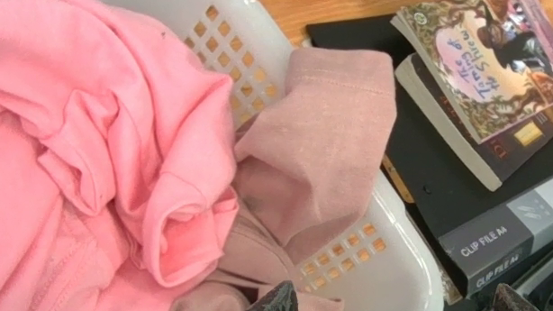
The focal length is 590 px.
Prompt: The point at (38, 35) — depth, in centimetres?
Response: About 26.4 cm.

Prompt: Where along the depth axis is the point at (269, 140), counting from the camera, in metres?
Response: Estimated at 0.293 m.

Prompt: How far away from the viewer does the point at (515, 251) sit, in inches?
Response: Its depth is about 16.9 in.

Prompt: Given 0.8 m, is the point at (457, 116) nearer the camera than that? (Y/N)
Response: Y

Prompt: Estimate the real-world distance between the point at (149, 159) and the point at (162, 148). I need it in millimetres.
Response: Approximately 9 mm.

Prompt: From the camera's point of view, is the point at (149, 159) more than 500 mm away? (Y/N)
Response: N

